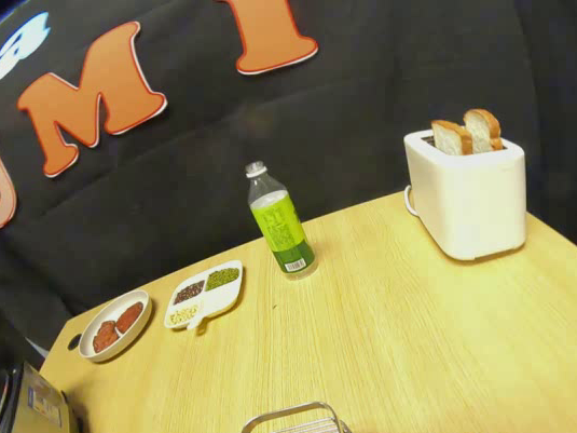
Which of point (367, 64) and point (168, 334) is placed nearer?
point (168, 334)

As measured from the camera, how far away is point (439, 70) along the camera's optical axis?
0.65m

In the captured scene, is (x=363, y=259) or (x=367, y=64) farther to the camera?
(x=367, y=64)

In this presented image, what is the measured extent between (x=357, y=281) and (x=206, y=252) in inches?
18.33

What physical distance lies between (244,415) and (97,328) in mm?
518

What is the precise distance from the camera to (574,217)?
2.043 feet

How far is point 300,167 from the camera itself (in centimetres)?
74.8

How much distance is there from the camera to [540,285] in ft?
1.03

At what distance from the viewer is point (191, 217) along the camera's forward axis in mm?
791

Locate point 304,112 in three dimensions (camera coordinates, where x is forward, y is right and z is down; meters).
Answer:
(0.699, 0.022, -0.247)

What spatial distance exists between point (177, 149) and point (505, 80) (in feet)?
2.44

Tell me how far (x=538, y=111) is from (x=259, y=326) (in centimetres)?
81.1

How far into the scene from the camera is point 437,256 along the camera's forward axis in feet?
1.49

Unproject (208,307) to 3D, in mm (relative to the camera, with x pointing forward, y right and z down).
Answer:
(544, -137, 160)

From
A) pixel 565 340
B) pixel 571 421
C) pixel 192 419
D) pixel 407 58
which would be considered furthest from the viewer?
pixel 407 58

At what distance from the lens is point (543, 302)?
29.0 cm

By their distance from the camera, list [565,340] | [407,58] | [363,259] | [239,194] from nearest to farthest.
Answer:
[565,340]
[363,259]
[407,58]
[239,194]

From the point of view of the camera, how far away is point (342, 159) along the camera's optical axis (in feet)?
2.43

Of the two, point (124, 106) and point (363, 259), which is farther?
point (124, 106)

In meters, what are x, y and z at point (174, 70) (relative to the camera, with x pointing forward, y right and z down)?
(0.642, -0.257, -0.355)

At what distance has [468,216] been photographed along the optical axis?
375 millimetres

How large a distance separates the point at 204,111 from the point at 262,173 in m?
0.30

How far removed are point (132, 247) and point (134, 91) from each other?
42.4cm
